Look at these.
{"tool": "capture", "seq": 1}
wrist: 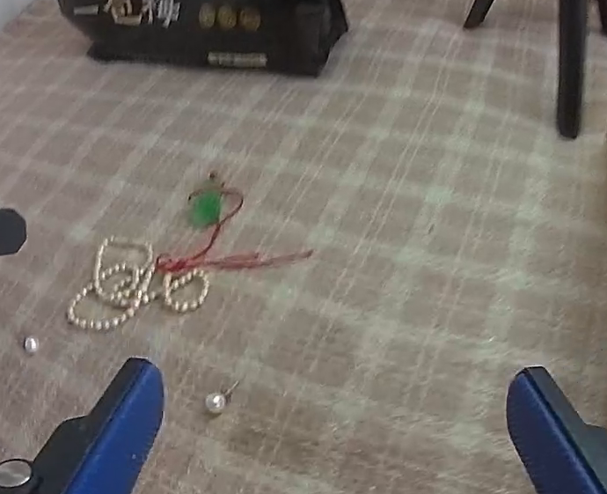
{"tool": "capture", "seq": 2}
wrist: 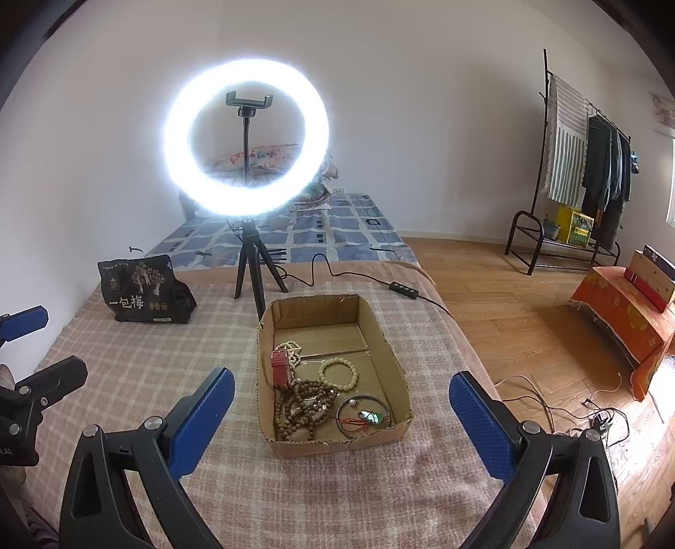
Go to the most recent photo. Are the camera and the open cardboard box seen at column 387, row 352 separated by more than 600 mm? Nope
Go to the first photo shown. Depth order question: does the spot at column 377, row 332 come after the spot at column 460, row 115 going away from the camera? Nope
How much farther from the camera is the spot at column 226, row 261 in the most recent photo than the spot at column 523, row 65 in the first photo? 401 mm
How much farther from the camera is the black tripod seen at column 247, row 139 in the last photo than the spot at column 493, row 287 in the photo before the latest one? 98 mm
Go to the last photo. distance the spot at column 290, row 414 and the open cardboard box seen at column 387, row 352 158 mm
